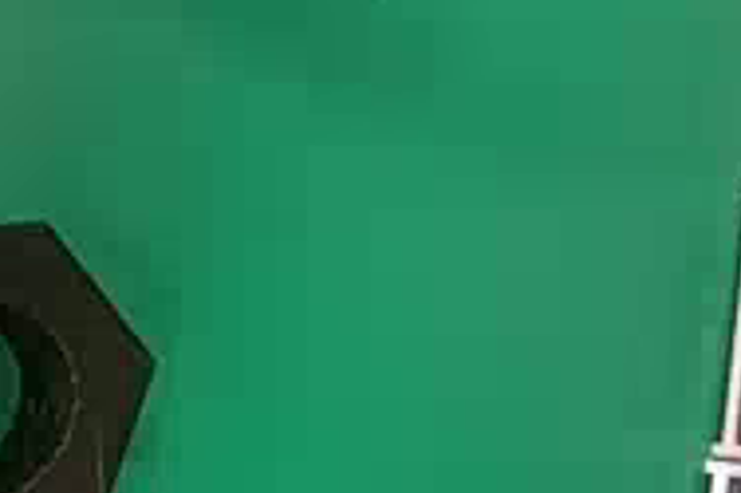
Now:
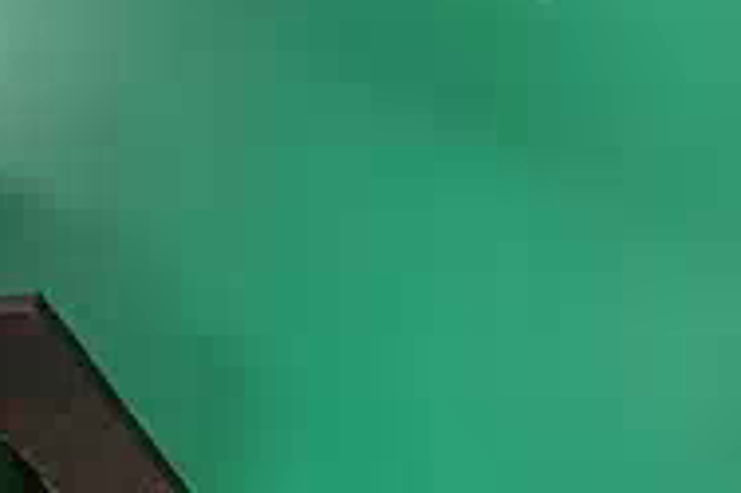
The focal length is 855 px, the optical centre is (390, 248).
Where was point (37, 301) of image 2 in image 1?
[45, 226]
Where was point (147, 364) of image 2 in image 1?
[93, 274]
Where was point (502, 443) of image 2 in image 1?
[353, 330]
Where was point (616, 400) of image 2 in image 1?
[437, 298]
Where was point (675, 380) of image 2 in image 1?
[481, 283]
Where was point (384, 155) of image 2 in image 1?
[261, 117]
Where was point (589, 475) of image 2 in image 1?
[417, 353]
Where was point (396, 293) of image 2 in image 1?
[273, 220]
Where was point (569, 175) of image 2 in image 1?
[401, 130]
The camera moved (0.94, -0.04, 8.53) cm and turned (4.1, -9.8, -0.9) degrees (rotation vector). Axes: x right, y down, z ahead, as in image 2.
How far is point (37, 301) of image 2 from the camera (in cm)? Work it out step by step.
Same point in image 1: (45, 226)
Lens distortion: small
Without the rotation = (45, 226) rotated by (-4.1, 9.8, 0.9) degrees = (205, 283)
Shift in x = 205 - 37 = 168 px
Pixels from centre = 205 - 390 = -185 px
Depth = (focal length × move right - pixels from centre × move ahead) / shift = (855 × 0.94 - (-185) × 8.53) / 168 = (803.7 - (-1578.05)) / 168 = 2381.75 / 168 = 14.2 cm
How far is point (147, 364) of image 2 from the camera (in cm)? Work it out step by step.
Same point in image 1: (93, 274)
Lens distortion: small
Without the rotation = (93, 274) rotated by (-4.1, 9.8, 0.9) degrees = (247, 330)
Shift in x = 247 - 147 = 100 px
Pixels from centre = 247 - 390 = -143 px
Depth = (focal length × move right - pixels from centre × move ahead) / shift = (855 × 0.94 - (-143) × 8.53) / 100 = (803.7 - (-1219.79)) / 100 = 2023.49 / 100 = 20.2 cm
